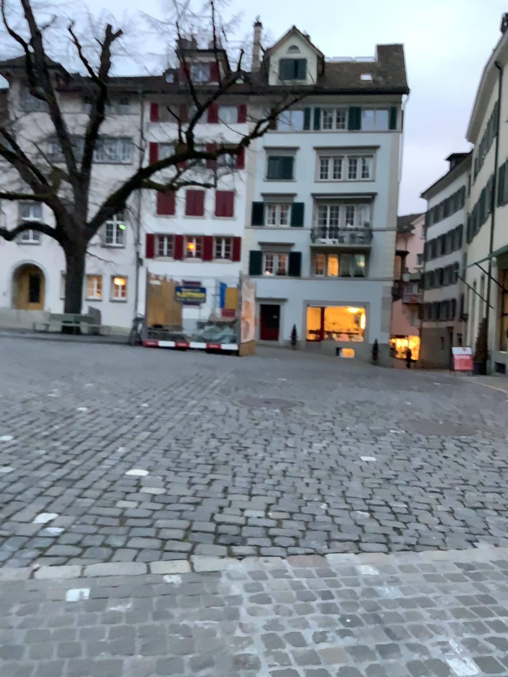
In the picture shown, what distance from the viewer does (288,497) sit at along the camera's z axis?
394cm

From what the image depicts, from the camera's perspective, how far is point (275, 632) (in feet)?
7.30

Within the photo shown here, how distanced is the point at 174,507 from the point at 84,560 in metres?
0.89

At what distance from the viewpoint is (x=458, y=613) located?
2.44 meters

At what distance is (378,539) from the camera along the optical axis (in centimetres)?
326

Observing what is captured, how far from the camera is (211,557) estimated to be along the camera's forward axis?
289cm

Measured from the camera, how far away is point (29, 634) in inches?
83.1

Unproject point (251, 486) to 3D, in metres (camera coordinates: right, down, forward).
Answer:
(-0.01, 1.14, 4.13)

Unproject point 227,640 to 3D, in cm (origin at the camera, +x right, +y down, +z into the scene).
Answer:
(-10, 118, 216)

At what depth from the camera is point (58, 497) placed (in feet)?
12.1

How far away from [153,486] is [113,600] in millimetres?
1595

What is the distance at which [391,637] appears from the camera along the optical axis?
2232mm

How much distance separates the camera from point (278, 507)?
371cm

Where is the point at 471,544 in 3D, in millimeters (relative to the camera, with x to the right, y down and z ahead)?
(1247, 1223, 3238)
